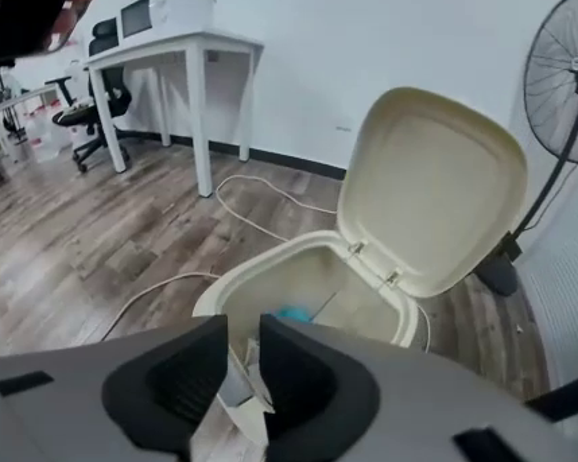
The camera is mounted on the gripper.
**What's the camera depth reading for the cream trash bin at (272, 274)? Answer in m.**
I'd say 0.333 m.

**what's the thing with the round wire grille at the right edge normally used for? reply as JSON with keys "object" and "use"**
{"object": "fan", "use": "blowing air to cool people or a room"}

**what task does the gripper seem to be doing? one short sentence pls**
It seems to be putting something into, or taking something out of, the open bin.

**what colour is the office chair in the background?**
black

